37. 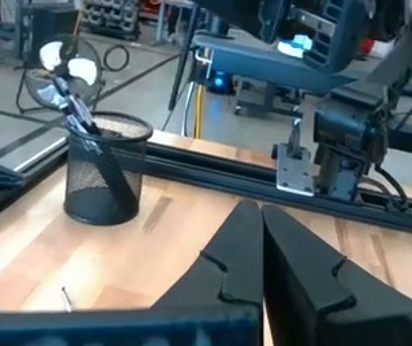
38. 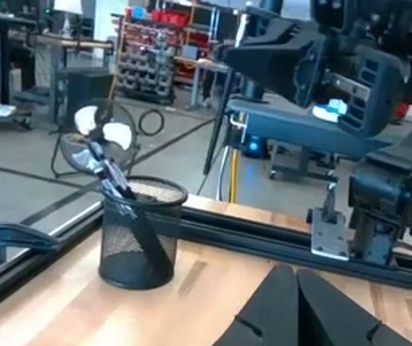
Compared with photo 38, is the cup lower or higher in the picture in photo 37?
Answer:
Higher.
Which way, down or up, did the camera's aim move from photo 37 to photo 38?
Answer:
Up.
